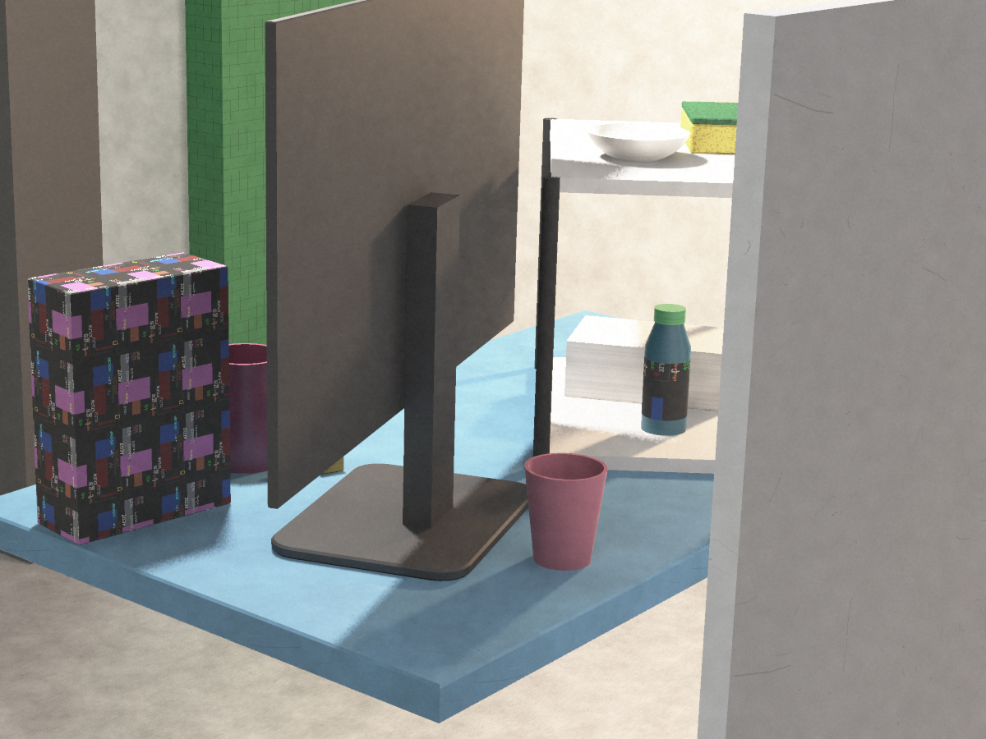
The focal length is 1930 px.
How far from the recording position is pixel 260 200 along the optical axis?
12.884 ft

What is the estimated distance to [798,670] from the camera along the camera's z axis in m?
1.24

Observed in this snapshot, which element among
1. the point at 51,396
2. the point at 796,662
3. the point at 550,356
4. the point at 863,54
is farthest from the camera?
the point at 550,356

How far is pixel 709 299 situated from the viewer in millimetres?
4094

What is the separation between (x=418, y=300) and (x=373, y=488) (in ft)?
0.71

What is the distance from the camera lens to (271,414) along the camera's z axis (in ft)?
4.36

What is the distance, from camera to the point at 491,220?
1.74m

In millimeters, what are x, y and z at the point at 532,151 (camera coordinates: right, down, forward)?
(83, -466, 4113)

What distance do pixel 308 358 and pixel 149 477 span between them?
0.951 ft

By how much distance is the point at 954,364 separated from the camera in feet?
4.39

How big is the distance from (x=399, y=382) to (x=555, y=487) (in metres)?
0.16

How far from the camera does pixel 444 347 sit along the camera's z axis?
157.1 centimetres

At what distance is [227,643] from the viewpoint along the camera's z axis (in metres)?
3.03

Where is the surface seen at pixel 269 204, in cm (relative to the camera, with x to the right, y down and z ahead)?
(-14.9, -11.0, 128.6)

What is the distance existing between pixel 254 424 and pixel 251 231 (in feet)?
7.36

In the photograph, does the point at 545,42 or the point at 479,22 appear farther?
the point at 545,42

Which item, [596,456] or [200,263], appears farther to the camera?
[596,456]
